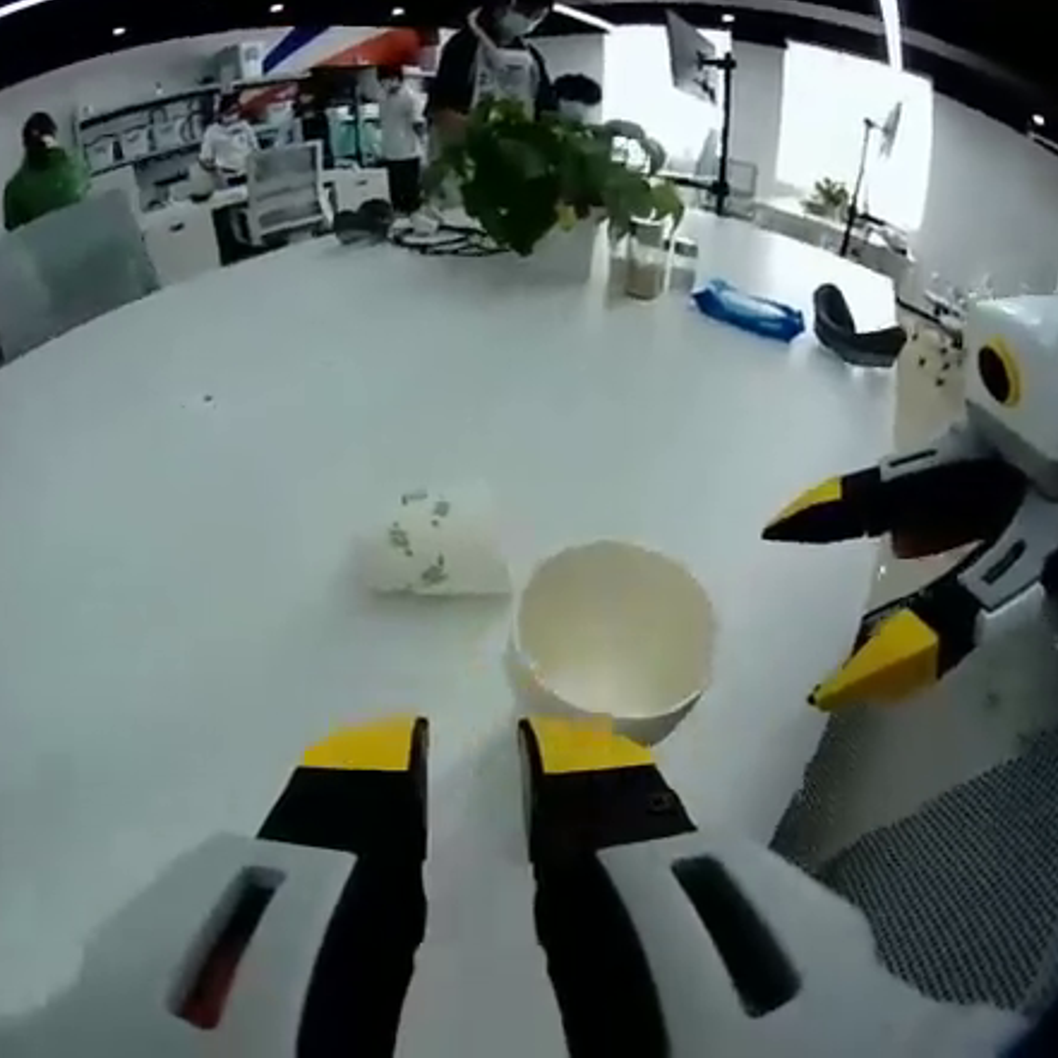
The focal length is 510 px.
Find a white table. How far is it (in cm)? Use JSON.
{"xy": [171, 483], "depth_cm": 38.2}
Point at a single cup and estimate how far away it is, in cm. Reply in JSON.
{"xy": [433, 543], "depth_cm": 26.4}
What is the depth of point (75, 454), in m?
0.41
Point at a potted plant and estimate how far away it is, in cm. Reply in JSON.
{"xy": [543, 166], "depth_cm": 58.8}
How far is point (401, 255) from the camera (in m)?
0.87
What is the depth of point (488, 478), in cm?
38.8
